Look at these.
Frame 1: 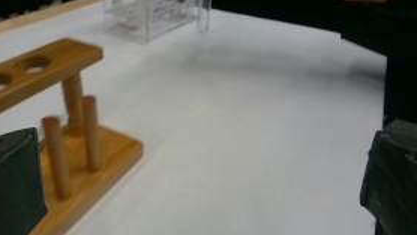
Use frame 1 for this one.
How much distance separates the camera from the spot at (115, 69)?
38.4 cm

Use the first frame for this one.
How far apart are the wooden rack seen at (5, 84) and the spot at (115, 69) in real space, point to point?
21.0 cm

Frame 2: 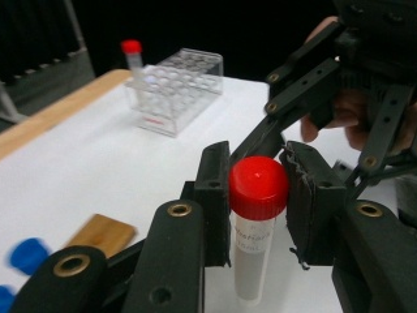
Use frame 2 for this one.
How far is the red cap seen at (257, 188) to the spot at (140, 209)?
26.3 cm

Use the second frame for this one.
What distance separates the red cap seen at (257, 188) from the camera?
8.3 cm

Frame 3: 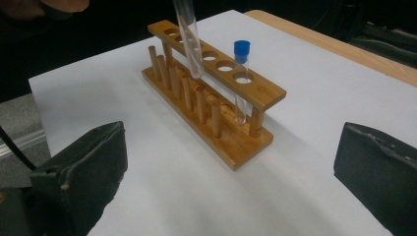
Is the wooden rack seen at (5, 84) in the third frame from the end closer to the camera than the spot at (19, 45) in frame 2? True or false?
true

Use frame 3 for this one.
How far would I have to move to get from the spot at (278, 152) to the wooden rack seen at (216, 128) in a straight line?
8.5 cm

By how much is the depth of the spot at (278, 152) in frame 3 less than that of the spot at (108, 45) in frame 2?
109.4 cm

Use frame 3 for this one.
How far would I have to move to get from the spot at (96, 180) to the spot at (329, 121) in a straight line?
30.9 cm

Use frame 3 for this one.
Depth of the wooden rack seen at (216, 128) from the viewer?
25.4 cm

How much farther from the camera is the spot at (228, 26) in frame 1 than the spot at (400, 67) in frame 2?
41.7 cm

